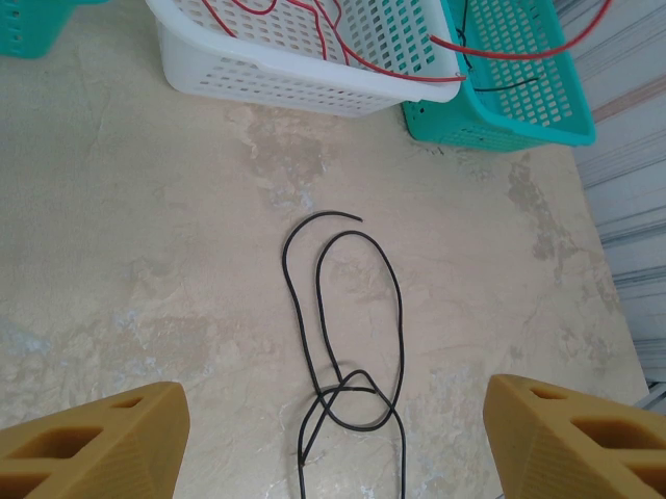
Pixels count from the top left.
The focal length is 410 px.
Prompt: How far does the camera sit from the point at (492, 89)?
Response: 533 mm

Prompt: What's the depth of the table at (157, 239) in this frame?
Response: 282 mm

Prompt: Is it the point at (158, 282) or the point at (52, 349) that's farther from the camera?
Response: the point at (158, 282)

